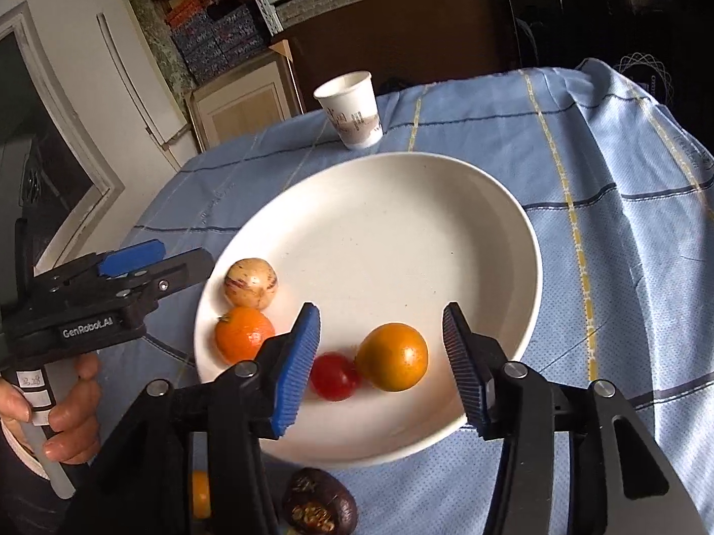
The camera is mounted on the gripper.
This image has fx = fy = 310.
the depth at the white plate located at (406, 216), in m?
Estimated at 0.26 meters.
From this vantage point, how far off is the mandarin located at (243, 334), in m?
I'd estimate 0.18 meters.
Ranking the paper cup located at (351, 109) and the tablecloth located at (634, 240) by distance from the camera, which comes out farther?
The paper cup is further.
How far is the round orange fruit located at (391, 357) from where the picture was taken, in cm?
14 centimeters or so.
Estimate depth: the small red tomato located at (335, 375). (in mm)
Its depth is about 155 millimeters.
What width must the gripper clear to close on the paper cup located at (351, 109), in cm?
It measures about 6 centimeters.
